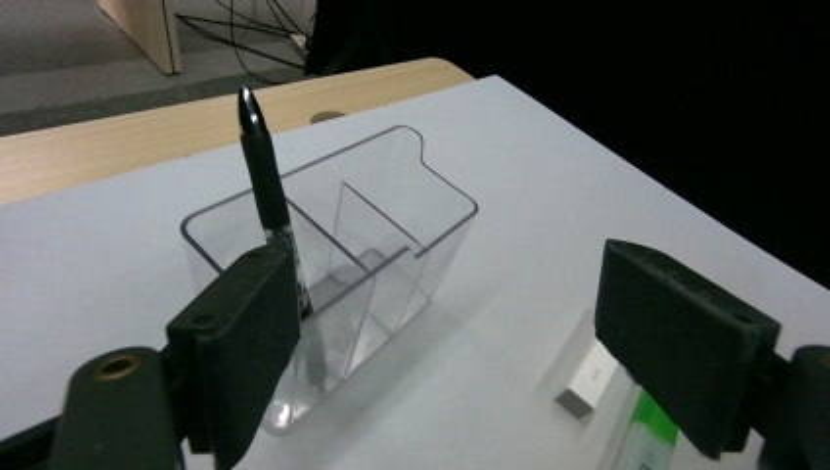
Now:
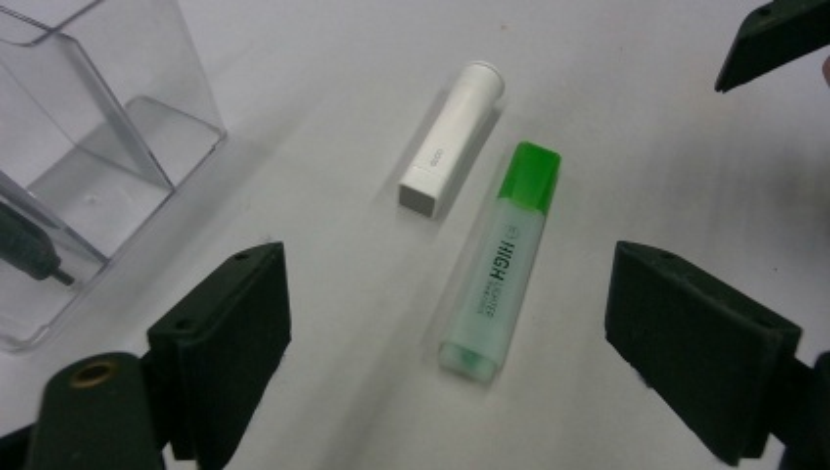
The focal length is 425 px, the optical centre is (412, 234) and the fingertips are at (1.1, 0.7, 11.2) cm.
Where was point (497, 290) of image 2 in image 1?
out of view
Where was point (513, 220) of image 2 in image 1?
[651, 447]
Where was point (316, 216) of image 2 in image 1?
[491, 389]
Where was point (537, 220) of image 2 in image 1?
[669, 451]
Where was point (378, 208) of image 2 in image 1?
[538, 398]
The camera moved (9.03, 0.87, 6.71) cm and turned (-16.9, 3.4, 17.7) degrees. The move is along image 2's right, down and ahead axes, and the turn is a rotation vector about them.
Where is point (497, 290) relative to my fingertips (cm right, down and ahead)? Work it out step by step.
In image 1: out of view, so can't triangulate
Depth ≈ 17.3 cm
Right of the camera = (x - centre x) · depth / focal length = (497 - 412) · 17.3 / 425 = 3.5 cm
Down from the camera = (y - centre y) · depth / focal length = (290 - 234) · 17.3 / 425 = 2.3 cm
From the fingertips = (right, down, depth) - fingertips = (3.5, 2.3, 17.3) - (1.1, 0.7, 11.2) = (2.4, 1.6, 6.1) cm
Between the fingers? no
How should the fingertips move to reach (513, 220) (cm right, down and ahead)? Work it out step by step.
In image 1: (651, 447)
Lens distortion: small
Corrected for the turn = (651, 447) rotated by (16.9, -3.4, -17.7) degrees = (633, 236)
Disparity in x = 633 - 513 = 120 px
Pixels from centre = 633 - 412 = 221 px
Depth = (focal length · move right - pixels from centre · move ahead) / disparity = (425 · 9.03 - 221 · 6.71) / 120 = (3837.75 - 1482.91) / 120 = 2354.84 / 120 = 19.6 cm
Right of the camera = (x - centre x) · depth / focal length = (513 - 412) · 19.6 / 425 = 4.7 cm
Down from the camera = (y - centre y) · depth / focal length = (220 - 234) · 19.6 / 425 = -0.6 cm
From the fingertips = (right, down, depth) - fingertips = (4.7, -0.6, 19.6) - (1.1, 0.7, 11.2) = (3.6, -1.3, 8.4) cm
Between the fingers? no
